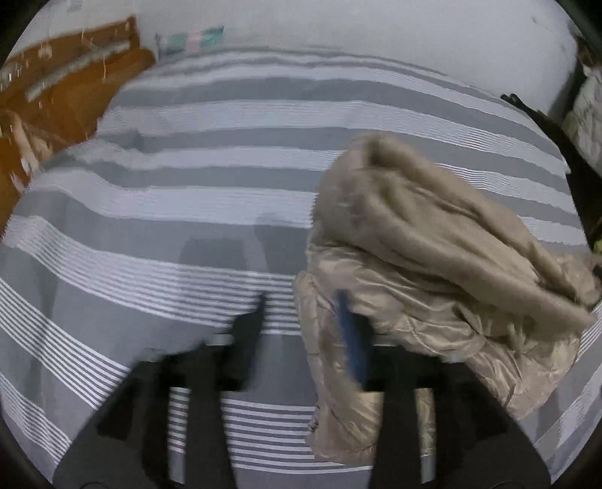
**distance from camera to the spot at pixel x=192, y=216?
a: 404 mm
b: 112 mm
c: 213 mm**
a

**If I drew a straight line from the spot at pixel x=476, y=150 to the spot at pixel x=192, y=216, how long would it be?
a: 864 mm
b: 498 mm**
a

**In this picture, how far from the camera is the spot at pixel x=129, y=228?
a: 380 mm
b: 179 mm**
a

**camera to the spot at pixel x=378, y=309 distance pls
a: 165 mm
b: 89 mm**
a

